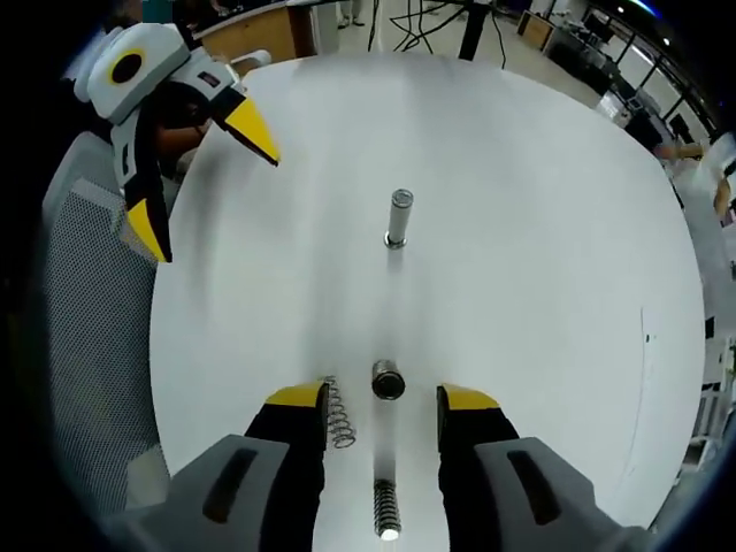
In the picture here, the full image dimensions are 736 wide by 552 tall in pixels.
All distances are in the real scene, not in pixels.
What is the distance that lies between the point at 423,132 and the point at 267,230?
0.181m

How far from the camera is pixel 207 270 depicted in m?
0.176

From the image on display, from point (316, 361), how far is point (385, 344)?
5.0cm

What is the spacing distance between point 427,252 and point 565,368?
0.536 feet

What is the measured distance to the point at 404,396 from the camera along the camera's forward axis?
155 millimetres

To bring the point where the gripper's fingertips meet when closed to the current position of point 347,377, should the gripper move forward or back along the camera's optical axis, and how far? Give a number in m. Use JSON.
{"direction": "forward", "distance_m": 0.032}

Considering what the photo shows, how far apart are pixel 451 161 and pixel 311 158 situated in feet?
0.439

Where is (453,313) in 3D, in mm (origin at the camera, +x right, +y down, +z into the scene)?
(55, 24, 170)

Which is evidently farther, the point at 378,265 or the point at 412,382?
the point at 378,265

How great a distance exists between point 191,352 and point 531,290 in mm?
294

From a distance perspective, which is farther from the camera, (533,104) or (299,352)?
(533,104)

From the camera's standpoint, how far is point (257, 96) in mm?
243

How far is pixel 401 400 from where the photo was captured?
0.506 feet

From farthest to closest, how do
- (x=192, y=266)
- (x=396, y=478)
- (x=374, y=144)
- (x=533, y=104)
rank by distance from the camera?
(x=533, y=104)
(x=374, y=144)
(x=192, y=266)
(x=396, y=478)

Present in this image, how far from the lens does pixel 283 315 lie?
0.551 ft

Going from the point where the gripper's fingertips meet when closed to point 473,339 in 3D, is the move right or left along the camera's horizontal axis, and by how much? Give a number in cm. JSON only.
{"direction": "right", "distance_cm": 6.6}

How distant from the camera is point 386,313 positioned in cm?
17.0

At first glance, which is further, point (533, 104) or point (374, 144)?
point (533, 104)

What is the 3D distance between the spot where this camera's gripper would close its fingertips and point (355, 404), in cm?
4.1

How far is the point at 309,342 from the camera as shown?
0.164 m

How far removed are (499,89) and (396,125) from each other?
0.222 meters

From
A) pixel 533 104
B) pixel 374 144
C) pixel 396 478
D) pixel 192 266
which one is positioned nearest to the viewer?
pixel 396 478

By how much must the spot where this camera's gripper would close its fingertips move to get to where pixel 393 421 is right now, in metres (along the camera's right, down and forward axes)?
(0.007, 0.036, 0.025)

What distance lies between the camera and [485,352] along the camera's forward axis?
0.163 metres

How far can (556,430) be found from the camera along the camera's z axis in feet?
0.468

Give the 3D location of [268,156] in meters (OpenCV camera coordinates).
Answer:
(-0.065, -0.074, 0.121)

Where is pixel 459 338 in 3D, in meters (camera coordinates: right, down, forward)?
(0.059, 0.042, 0.165)
